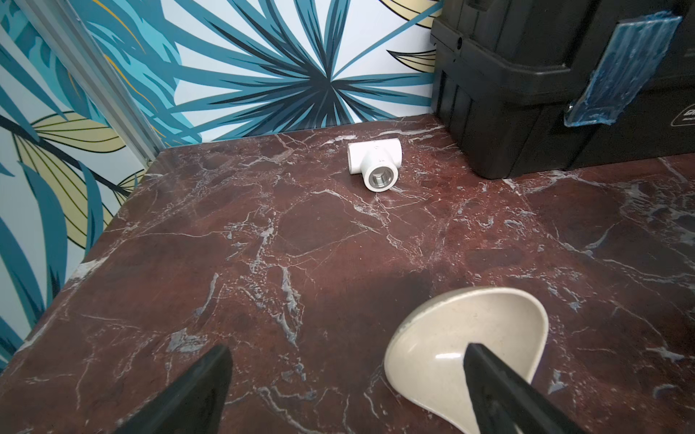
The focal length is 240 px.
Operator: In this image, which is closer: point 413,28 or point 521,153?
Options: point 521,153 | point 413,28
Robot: point 521,153
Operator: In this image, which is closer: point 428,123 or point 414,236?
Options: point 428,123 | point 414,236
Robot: point 414,236
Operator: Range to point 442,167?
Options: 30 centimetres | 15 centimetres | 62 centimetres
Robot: 30 centimetres
